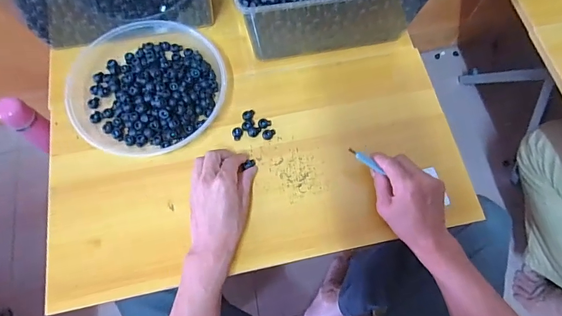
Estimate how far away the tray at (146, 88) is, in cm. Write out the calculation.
Edge pixels: (65, 88), (227, 88)
Actual span ≈ 24.7 cm
Span in the image = 227 − 65 = 162 px
Focal length ≈ 370 px
Distance = focal length × actual span / span in the image = 370 × 24.7 / 162 = 56.4 cm
